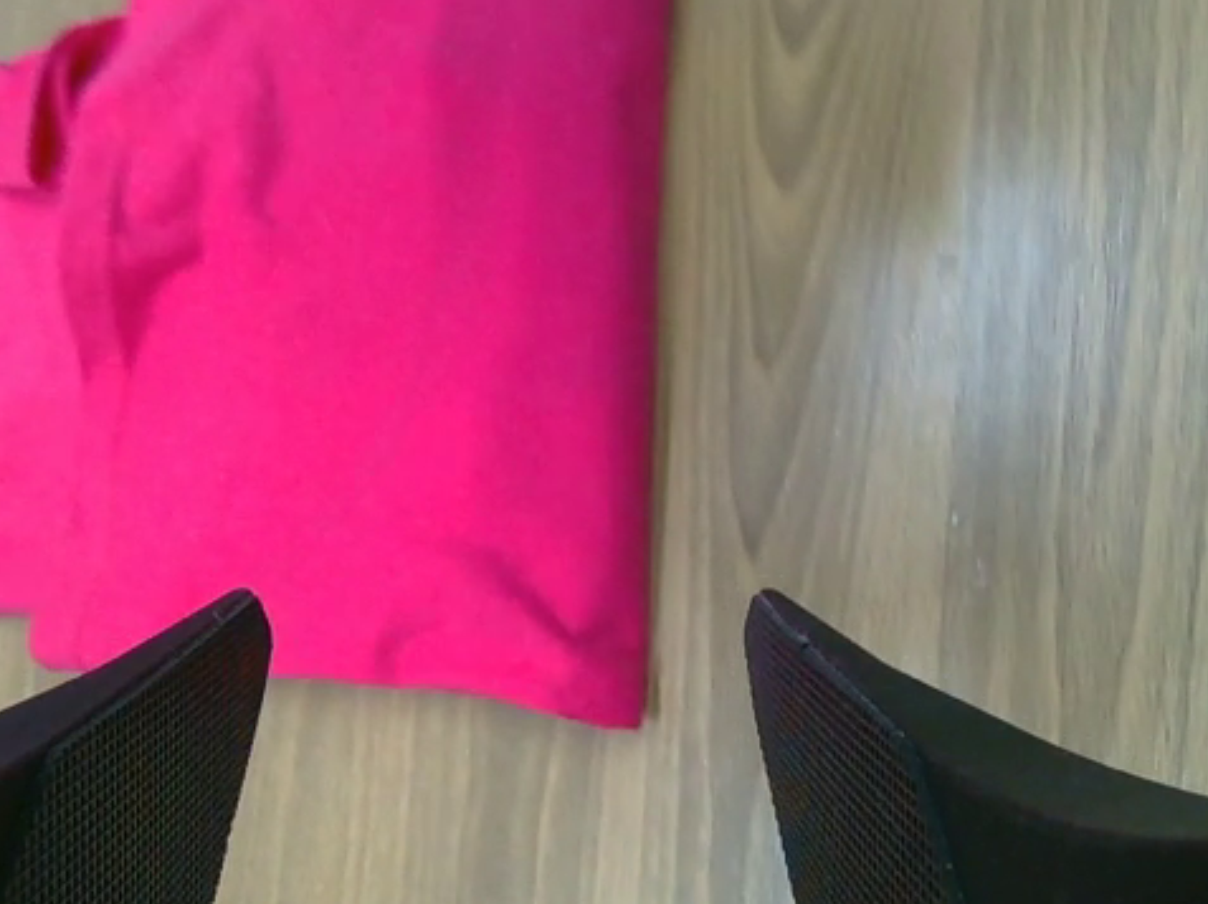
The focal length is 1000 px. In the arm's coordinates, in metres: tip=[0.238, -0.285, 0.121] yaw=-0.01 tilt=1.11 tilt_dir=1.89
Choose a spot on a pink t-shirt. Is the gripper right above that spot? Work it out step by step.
Pink t-shirt: pixel (259, 284)
Where the gripper would land: (765, 615)
Offset right in the image ≈ -0.161 m
Offset up in the image ≈ 0.108 m
Image right, in the arm's axes = (cos(yaw), sin(yaw)) = (cos(-0.01), sin(-0.01)) = (1.000, -0.010)
Image up, in the arm's axes = (-sin(yaw), cos(yaw)) = (0.010, 1.000)
Move = offset right * image right + offset up * image up = -0.161 * (1.000, -0.010) + 0.108 * (0.010, 1.000) = (-0.160, 0.110) m
New position = tip + move = (0.238, -0.285) + (-0.160, 0.110) = (0.078, -0.175) m
Length of the move = sqrt((-0.160)^2 + 0.110^2) = 0.194 m
Lined up (within 0.02 m)? 0.194 >= 0.02, so no
